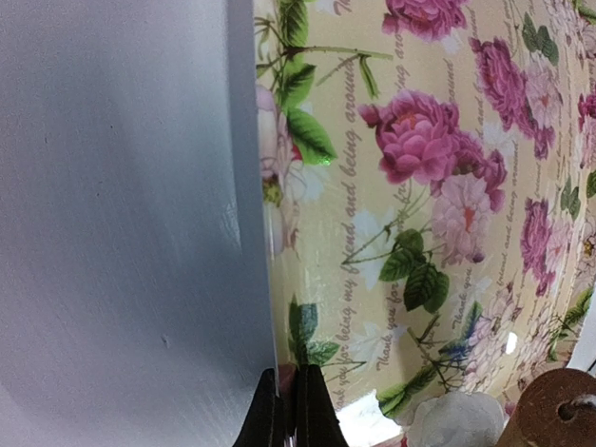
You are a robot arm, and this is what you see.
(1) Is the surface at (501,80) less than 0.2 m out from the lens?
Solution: Yes.
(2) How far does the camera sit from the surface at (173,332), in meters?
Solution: 0.085 m.
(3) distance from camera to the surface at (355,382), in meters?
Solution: 0.106 m.
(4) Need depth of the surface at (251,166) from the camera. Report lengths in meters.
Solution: 0.081 m.
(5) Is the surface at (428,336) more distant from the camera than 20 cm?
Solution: No.
